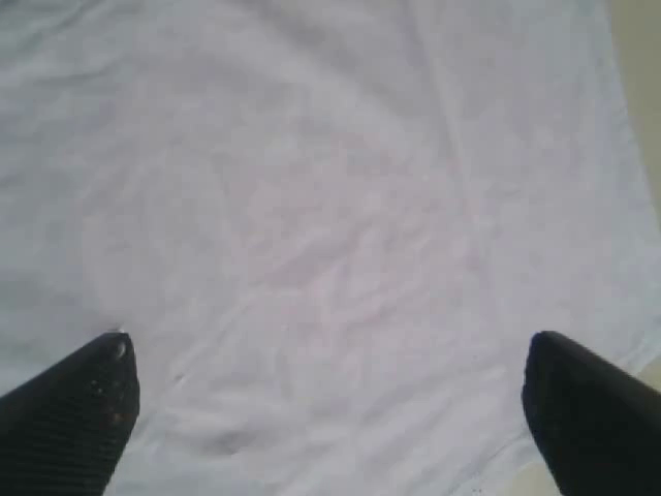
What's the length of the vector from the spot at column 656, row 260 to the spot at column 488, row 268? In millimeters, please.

Close to 126 mm.

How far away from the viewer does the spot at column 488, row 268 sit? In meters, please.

The spot at column 488, row 268 sits about 0.269 m away.

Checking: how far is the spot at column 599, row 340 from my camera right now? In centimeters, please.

Estimated at 30.8 cm.

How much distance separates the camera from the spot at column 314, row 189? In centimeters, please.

The camera is 22.7 cm from the spot at column 314, row 189.

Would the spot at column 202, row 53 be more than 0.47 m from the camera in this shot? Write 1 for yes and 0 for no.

0

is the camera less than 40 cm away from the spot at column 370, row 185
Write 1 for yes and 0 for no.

1

